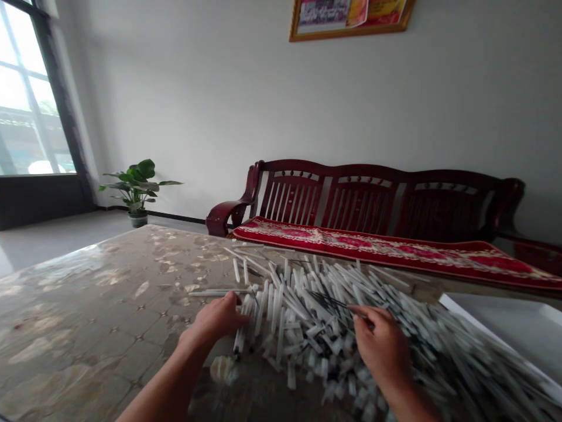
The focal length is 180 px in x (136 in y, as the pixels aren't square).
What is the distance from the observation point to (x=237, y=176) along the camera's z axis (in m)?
1.74

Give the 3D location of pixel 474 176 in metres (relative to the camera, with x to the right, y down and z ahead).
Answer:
(1.234, -0.301, 1.310)

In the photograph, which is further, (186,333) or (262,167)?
(262,167)

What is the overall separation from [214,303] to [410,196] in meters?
1.52

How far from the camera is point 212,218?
1.01 meters

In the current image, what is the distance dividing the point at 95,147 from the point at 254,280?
258.2cm

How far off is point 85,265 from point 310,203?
130.0 centimetres

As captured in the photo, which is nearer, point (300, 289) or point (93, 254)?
point (300, 289)

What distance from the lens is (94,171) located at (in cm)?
190.8

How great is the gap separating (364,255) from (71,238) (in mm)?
2362

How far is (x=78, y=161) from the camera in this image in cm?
188.2

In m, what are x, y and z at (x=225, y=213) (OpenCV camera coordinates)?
(-0.325, 0.016, 1.041)

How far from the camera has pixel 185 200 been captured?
1.81 metres

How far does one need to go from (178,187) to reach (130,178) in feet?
1.31

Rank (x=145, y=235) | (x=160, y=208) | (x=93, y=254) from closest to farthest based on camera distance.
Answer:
(x=93, y=254) → (x=145, y=235) → (x=160, y=208)

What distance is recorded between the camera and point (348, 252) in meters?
0.99

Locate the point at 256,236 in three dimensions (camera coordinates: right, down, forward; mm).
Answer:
(-146, 192, 1044)

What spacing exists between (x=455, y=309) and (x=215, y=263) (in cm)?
62.7

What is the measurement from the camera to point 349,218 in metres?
1.45

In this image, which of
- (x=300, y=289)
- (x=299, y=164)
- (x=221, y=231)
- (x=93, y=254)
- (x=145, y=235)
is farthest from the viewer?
(x=299, y=164)

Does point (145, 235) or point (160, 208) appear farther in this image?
point (160, 208)

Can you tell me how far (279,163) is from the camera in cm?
141.9

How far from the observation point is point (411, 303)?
472 millimetres
